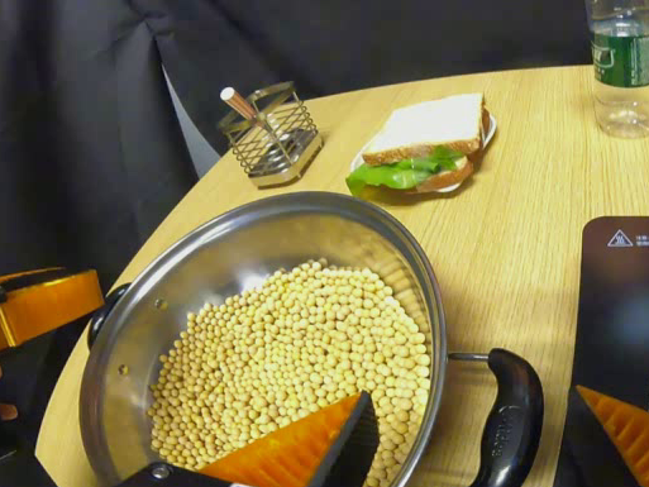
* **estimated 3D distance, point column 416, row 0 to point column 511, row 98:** 262 millimetres
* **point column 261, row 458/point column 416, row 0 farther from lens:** Point column 416, row 0
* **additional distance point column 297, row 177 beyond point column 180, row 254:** 169 millimetres
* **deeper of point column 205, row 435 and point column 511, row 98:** Point column 511, row 98
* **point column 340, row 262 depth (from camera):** 280 millimetres
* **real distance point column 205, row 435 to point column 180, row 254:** 149 millimetres
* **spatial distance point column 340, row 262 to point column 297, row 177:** 223 millimetres
